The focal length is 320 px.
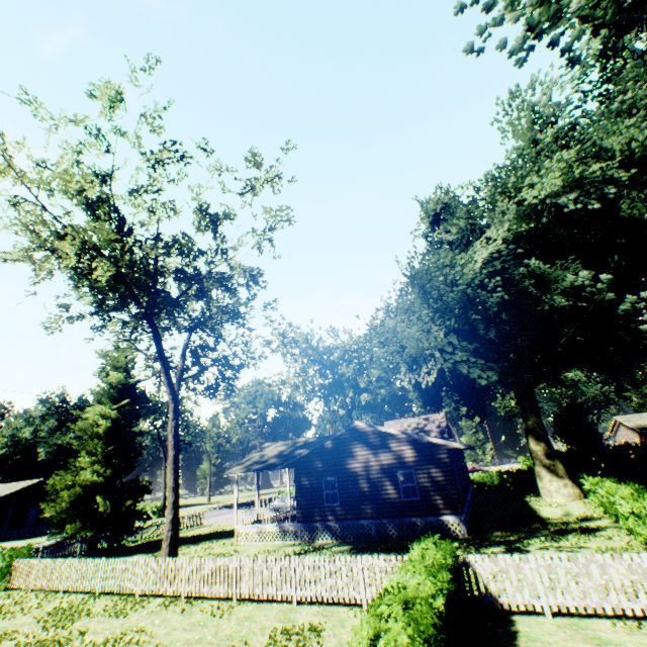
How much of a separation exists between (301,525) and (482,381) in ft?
49.1

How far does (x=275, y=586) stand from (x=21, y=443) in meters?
71.8

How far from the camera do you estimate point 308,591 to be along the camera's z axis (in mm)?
10891

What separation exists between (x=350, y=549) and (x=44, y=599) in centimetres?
1425

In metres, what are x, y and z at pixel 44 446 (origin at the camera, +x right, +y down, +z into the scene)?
(-51.33, 22.64, 59.62)

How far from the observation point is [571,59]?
6738mm

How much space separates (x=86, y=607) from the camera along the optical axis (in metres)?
13.0

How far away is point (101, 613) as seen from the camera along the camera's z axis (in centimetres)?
1220

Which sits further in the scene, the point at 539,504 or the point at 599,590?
the point at 539,504

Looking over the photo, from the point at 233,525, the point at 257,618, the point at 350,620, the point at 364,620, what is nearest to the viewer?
the point at 364,620

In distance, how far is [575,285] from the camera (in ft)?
56.9

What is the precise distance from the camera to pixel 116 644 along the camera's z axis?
9562 millimetres

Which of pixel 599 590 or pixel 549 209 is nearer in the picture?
pixel 599 590

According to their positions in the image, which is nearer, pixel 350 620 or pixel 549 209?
pixel 350 620

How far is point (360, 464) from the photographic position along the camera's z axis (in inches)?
812

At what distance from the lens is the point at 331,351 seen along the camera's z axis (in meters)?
47.6

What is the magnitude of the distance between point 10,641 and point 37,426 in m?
65.2

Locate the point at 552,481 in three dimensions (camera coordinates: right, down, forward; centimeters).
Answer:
(1628, 1125, 2300)

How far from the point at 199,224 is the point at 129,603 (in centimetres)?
1697

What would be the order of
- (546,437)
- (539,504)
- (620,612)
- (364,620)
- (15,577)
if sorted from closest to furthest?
1. (364,620)
2. (620,612)
3. (15,577)
4. (539,504)
5. (546,437)

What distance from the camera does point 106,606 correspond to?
1288cm

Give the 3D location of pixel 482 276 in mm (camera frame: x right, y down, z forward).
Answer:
(8698, -2568, 17672)

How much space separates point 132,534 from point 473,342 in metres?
28.5
